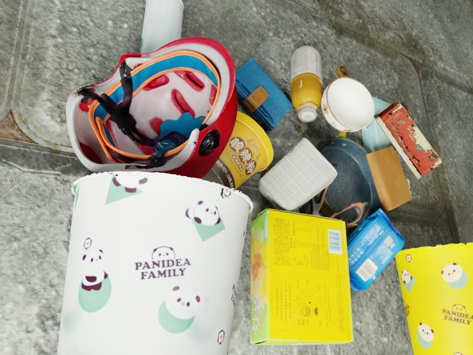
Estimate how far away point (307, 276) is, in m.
0.720
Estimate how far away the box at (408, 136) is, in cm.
101.2
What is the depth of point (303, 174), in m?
0.771
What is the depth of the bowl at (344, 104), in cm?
92.5
